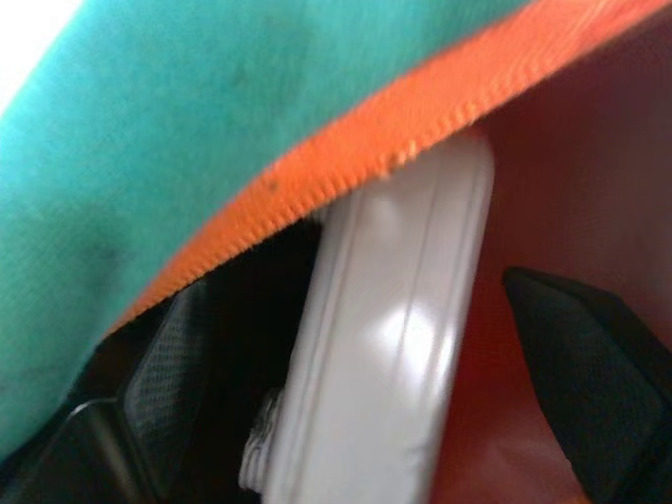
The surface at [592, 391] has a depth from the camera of 69 millimetres.
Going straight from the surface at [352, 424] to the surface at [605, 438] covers 41 millimetres.
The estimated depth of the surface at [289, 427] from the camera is 72 millimetres.
